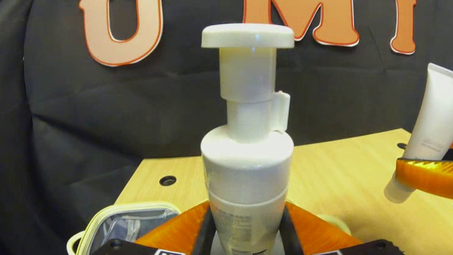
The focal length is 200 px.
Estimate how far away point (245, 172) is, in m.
0.082
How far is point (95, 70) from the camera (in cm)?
43.2
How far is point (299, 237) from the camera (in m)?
0.091
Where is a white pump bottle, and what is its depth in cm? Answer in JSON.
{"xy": [245, 147], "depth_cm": 8.7}
